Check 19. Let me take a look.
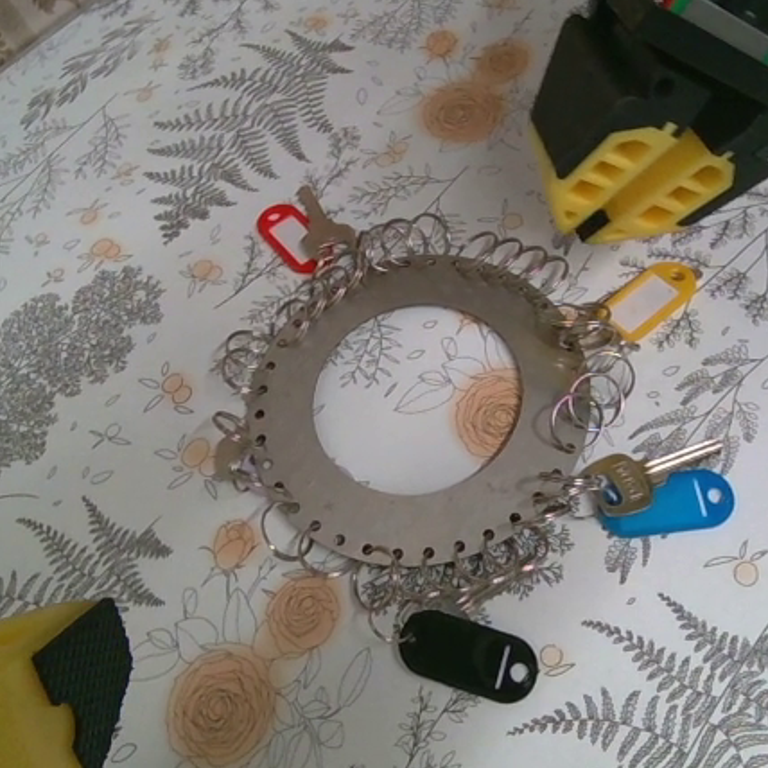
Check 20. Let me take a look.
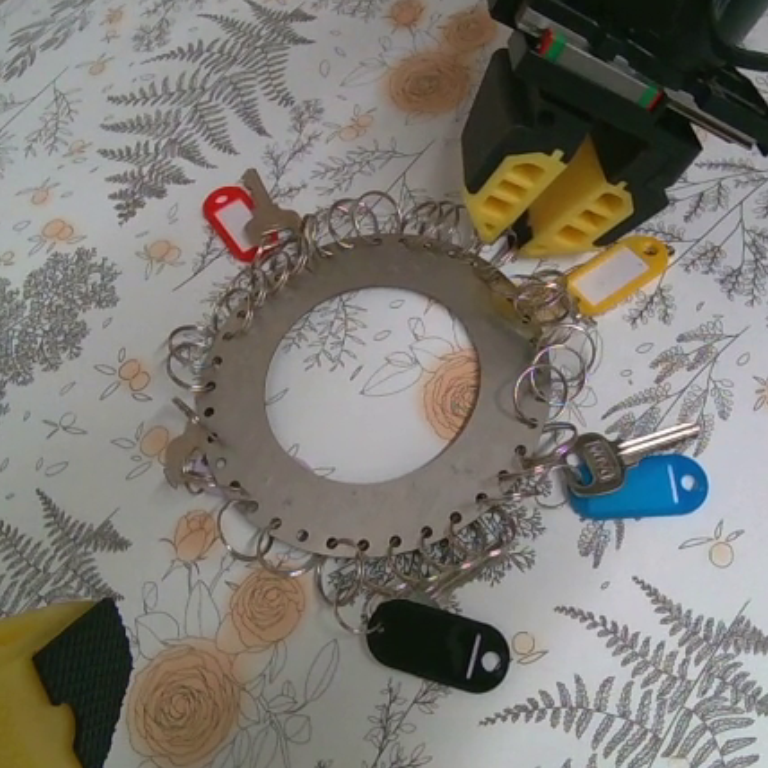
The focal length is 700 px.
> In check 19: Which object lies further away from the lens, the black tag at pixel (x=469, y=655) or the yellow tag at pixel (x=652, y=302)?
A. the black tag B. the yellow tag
B
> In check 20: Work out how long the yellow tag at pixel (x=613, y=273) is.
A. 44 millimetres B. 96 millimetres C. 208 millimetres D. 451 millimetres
A
